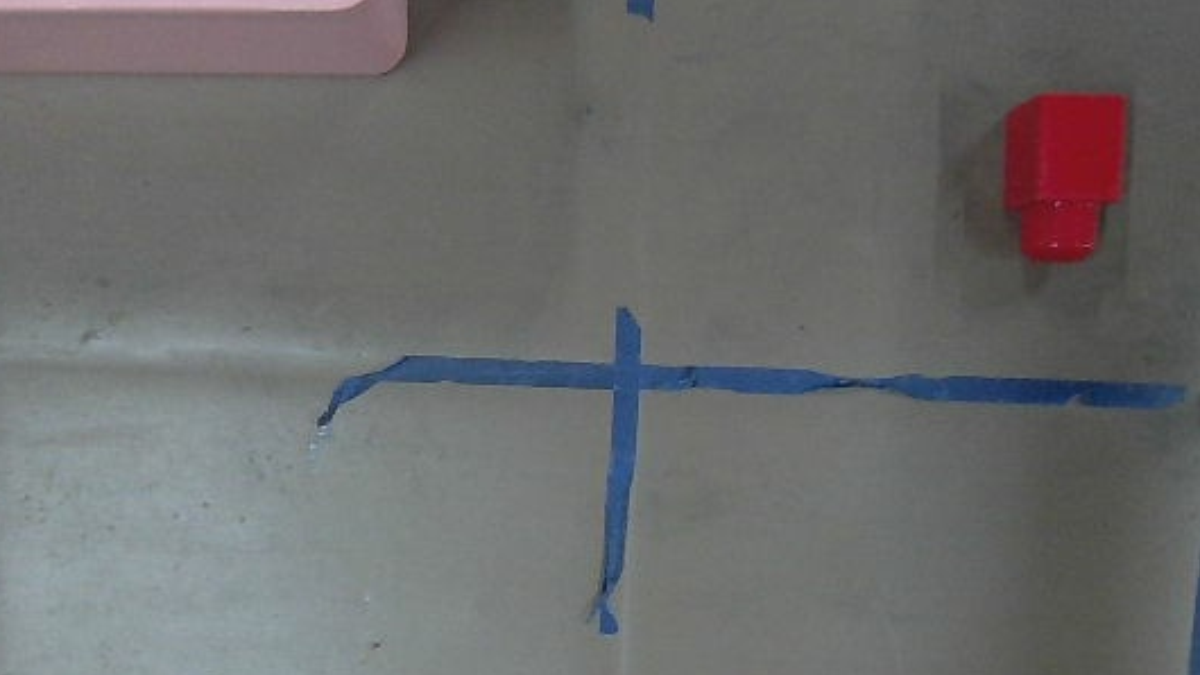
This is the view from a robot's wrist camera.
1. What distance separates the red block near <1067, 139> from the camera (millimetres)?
371 millimetres
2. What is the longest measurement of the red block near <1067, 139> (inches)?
2.3 inches
